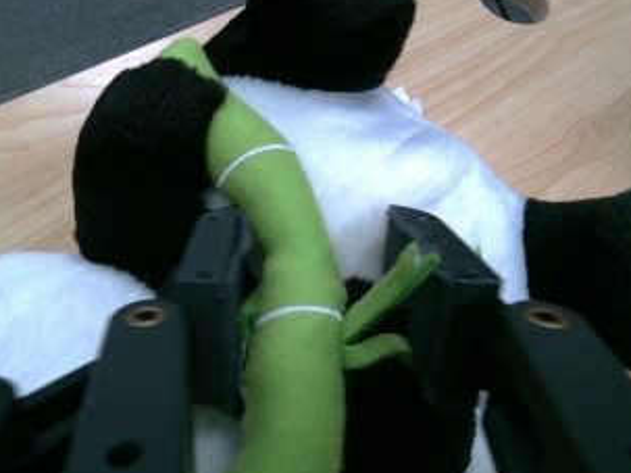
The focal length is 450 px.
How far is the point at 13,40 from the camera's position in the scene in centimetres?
105.0

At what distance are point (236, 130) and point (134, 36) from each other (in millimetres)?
1197

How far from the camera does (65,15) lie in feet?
3.643

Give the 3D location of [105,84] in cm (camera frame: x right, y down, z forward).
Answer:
(-11.4, -8.3, 23.4)

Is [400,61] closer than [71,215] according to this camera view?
No

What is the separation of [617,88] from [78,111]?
12.47 inches

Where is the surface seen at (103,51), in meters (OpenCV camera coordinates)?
(-0.535, -0.468, 1.082)

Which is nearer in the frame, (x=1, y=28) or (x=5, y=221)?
(x=5, y=221)

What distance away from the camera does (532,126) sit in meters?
0.269

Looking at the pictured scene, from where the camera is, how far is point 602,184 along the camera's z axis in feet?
0.850

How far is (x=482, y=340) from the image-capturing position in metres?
0.077

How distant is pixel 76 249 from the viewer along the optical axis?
0.631ft

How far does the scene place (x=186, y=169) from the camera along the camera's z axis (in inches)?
4.83

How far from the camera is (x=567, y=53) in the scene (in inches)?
11.92

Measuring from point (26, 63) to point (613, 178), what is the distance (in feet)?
4.004

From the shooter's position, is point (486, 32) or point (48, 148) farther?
point (486, 32)

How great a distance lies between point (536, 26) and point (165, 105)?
0.933 feet

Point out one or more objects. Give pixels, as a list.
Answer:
- green bamboo stalk [288,301]
